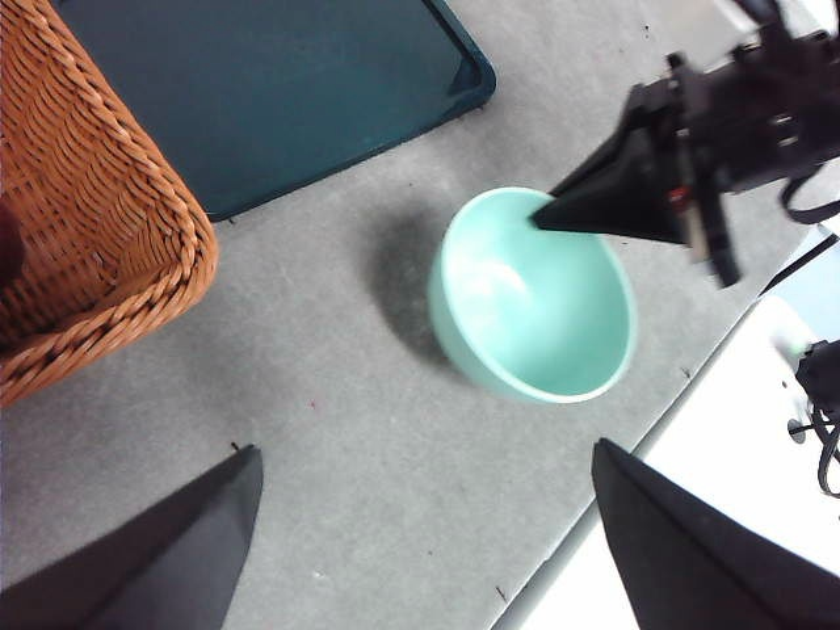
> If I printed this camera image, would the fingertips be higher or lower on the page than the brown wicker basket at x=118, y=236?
lower
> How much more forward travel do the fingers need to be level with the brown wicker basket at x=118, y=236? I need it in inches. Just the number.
6.3
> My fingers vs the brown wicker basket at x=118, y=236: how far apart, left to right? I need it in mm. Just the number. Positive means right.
-141
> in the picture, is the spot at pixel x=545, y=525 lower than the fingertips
yes
